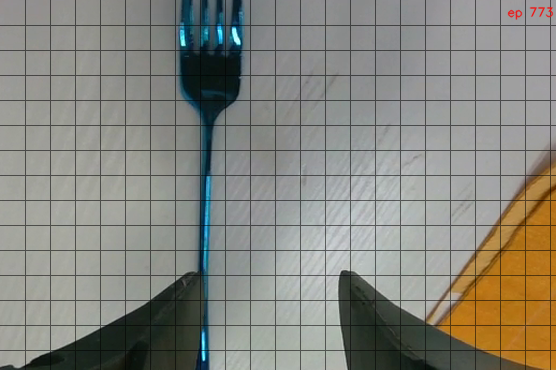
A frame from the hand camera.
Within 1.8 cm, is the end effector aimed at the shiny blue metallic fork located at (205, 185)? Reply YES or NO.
NO

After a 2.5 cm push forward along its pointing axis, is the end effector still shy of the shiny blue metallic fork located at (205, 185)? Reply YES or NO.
YES

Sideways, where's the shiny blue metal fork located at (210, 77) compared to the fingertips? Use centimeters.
Left by 2.3 cm

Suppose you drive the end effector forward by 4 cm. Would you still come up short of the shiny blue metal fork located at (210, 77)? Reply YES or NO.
YES

